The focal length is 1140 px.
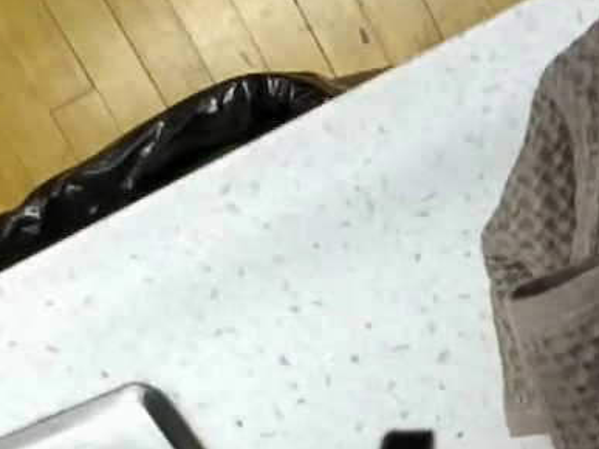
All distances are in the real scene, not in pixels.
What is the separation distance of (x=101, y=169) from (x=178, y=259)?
1.272 feet

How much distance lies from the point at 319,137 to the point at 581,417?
11.2 cm

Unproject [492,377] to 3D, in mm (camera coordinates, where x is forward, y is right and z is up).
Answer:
(299, 51, -40)

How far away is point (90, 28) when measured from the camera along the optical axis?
4.296 feet

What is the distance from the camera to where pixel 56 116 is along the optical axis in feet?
4.423

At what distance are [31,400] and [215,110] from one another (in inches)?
13.95

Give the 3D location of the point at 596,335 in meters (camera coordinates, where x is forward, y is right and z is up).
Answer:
(0.206, 0.055, -0.020)

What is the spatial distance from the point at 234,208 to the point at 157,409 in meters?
0.063

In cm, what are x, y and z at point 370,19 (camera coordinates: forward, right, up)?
(114.3, 7.2, 19.8)

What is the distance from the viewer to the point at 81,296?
1.073 feet

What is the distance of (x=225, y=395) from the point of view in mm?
322

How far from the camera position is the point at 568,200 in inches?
9.43

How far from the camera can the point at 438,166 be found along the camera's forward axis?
290 millimetres

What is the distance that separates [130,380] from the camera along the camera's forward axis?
0.330 metres

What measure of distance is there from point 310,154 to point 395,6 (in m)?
0.858

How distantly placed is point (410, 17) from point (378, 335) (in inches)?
33.66

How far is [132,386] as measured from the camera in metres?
0.328

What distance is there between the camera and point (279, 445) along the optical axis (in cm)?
32.1
